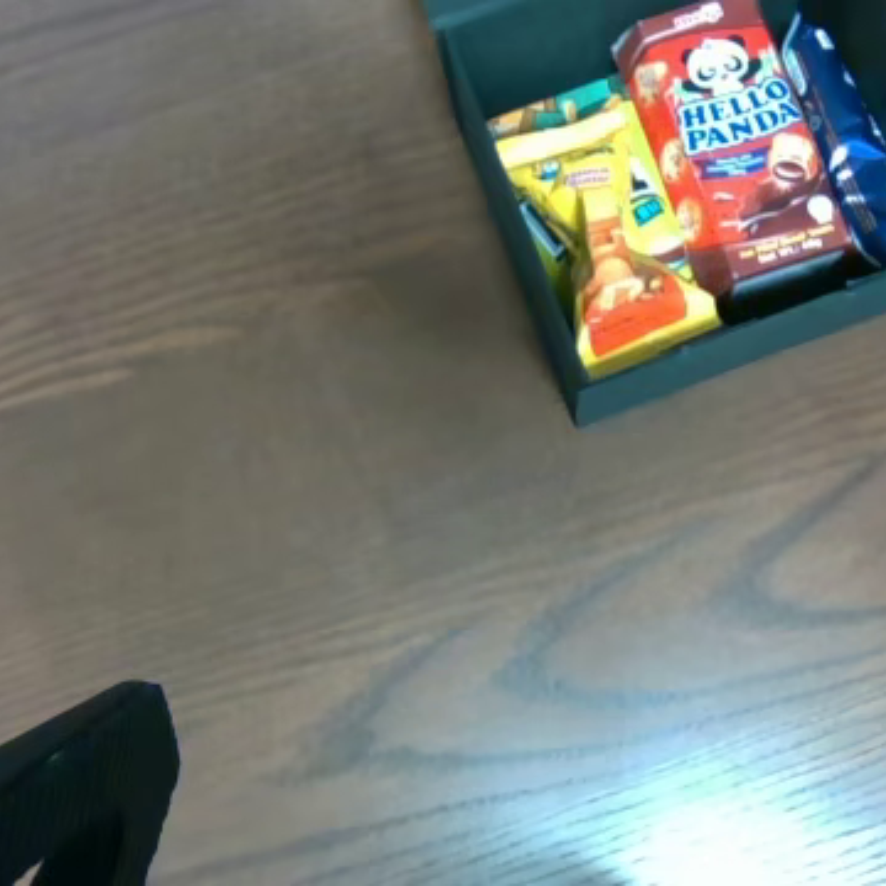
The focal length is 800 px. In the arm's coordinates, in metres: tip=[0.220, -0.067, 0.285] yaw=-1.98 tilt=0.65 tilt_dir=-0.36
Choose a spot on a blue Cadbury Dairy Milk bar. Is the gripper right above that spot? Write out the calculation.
Blue Cadbury Dairy Milk bar: at (874, 195)
Spot straight below the gripper: (555, 634)
Error right in the picture: about 0.151 m
Error up in the picture: about 0.206 m
Picture right, in the arm's axes = (cos(yaw), sin(yaw)) = (cos(-1.98), sin(-1.98)) = (-0.398, -0.917)
Picture up, in the arm's axes = (-sin(yaw), cos(yaw)) = (0.917, -0.398)
Move = error right * picture right + error up * picture up = 0.151 * (-0.398, -0.917) + 0.206 * (0.917, -0.398) = (0.129, -0.220) m
Goal = tip + move = (0.220, -0.067) + (0.129, -0.220) = (0.349, -0.287) m
Distance to move = sqrt(0.129^2 + (-0.220)^2) = 0.255 m
Lined up (within 0.02 m)? 0.255 >= 0.02, so no
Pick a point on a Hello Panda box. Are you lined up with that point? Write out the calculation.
Hello Panda box: at (700, 60)
Spot straight below the gripper: (555, 634)
Error right in the picture: about 0.069 m
Error up in the picture: about 0.271 m
Picture right, in the arm's axes = (cos(yaw), sin(yaw)) = (cos(-1.98), sin(-1.98)) = (-0.398, -0.917)
Picture up, in the arm's axes = (-sin(yaw), cos(yaw)) = (0.917, -0.398)
Move = error right * picture right + error up * picture up = 0.069 * (-0.398, -0.917) + 0.271 * (0.917, -0.398) = (0.221, -0.171) m
Goal = tip + move = (0.220, -0.067) + (0.221, -0.171) = (0.441, -0.238) m
Distance to move = sqrt(0.221^2 + (-0.171)^2) = 0.279 m
Lined up (within 0.02 m)? 0.279 >= 0.02, so no
